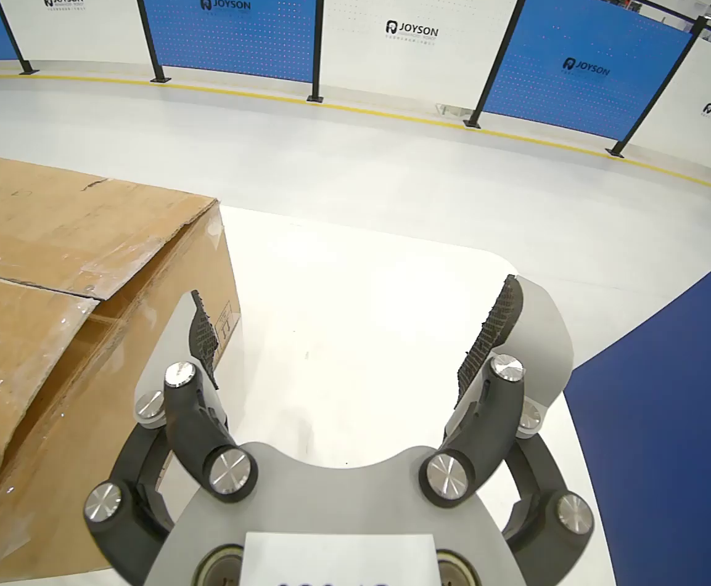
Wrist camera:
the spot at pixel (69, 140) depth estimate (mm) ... 1663
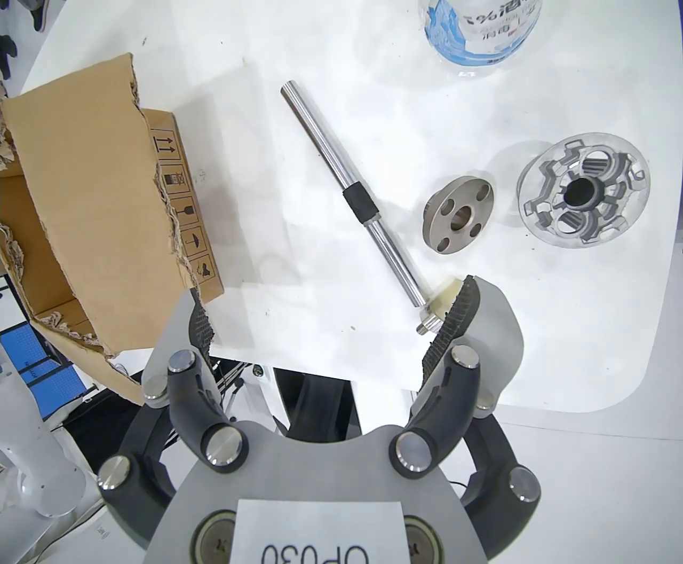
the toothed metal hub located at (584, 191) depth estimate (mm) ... 114
